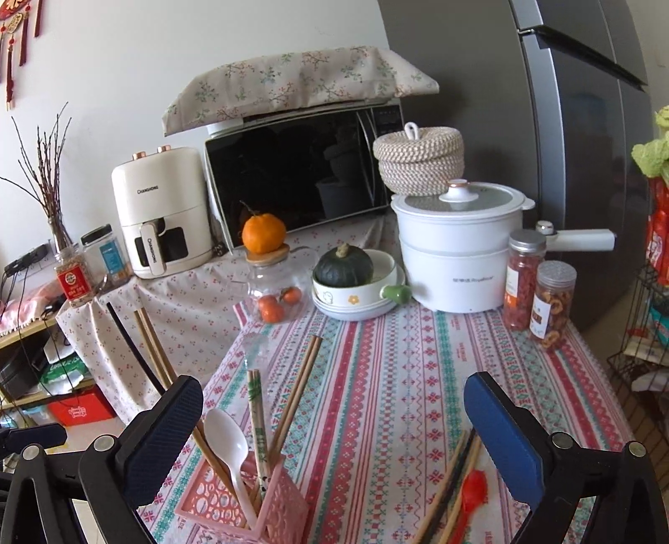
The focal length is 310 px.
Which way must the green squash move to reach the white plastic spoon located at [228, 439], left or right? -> left
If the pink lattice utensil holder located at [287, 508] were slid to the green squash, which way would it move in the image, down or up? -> up
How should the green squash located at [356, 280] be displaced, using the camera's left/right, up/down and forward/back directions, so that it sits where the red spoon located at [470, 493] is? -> right by 0.094 metres, down by 0.204 metres and back by 0.299 metres
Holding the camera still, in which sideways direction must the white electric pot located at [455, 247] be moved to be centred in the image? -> left
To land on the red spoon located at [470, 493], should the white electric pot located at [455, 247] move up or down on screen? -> down
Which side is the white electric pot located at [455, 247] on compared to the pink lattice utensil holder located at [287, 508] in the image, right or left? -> right
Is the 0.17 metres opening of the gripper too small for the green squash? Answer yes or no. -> no
